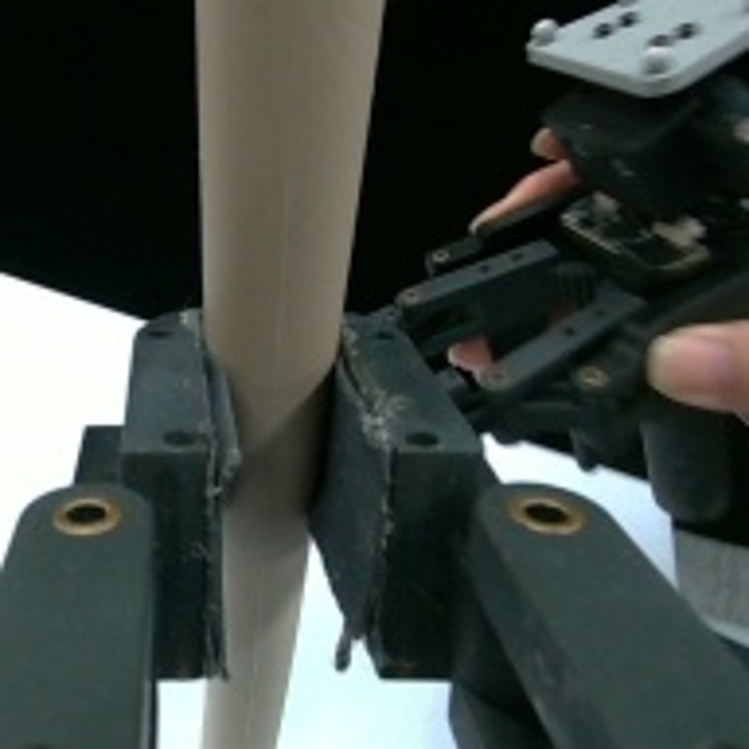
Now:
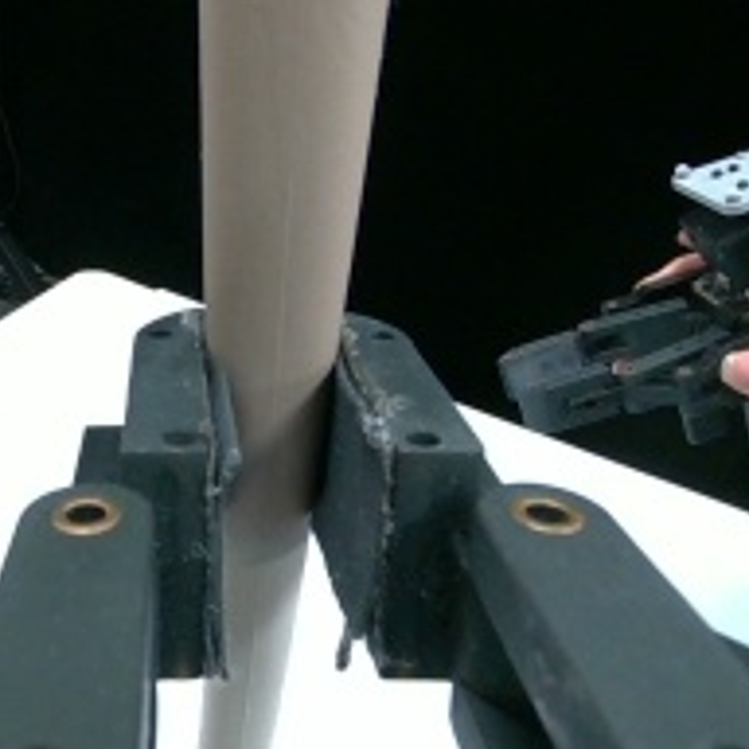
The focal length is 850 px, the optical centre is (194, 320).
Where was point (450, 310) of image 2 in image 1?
hidden
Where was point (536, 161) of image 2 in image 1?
[393, 102]
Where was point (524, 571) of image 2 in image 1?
on the gripper
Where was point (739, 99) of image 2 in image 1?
hidden
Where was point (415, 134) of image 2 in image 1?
hidden
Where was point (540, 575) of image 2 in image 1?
on the gripper
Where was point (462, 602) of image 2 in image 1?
on the gripper
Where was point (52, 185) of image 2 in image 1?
out of view
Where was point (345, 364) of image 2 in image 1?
on the gripper
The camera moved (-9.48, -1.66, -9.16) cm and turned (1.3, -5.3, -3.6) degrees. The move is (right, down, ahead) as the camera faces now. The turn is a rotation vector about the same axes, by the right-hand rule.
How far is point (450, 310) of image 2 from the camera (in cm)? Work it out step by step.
In image 1: hidden, so can't triangulate
Depth by eye: about 125.0 cm
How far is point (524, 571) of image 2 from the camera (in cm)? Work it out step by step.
In image 1: it moves with the camera, so can't triangulate
Depth by eye: about 6.2 cm
